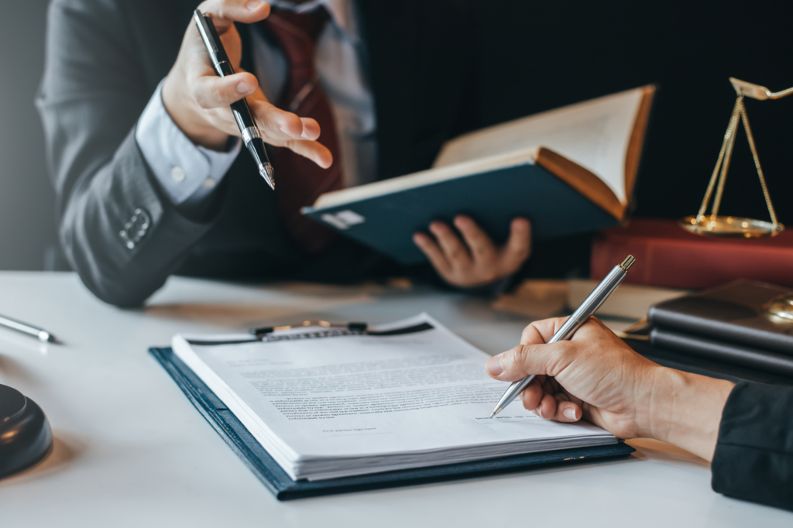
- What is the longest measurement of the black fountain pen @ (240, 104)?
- 13.6 centimetres
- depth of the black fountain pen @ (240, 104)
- 56.0 centimetres
